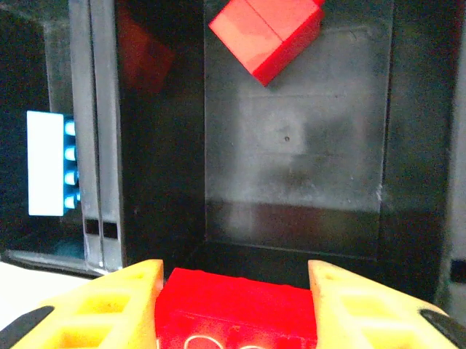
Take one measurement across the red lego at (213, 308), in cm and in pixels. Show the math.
True size ≈ 3.9 cm
Endpoints: (156, 308), (313, 308)
Size in pixels = 313 - 156 = 157 px
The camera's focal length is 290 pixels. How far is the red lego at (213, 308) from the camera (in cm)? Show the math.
Depth = focal length · true size / size in pixels = 290 · 3.9 / 157 = 7.2 cm
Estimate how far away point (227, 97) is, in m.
0.165
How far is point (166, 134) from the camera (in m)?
0.130
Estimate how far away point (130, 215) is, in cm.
10.8
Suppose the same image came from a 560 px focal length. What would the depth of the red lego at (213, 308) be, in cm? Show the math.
Depth = focal length · true size / size in pixels = 560 · 3.9 / 157 = 13.9 cm
